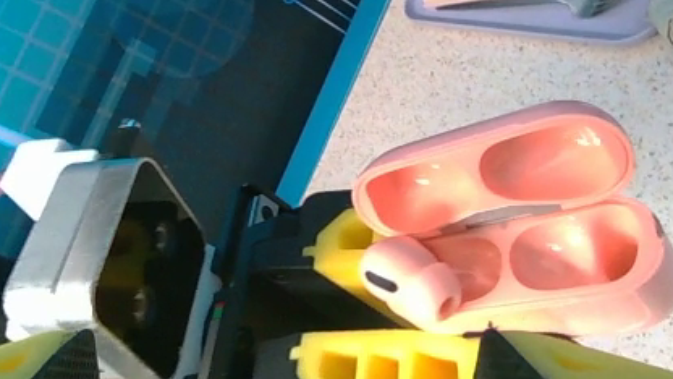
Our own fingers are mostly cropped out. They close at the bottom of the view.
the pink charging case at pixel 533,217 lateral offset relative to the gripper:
5 cm to the right
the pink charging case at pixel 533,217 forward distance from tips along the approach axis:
4 cm
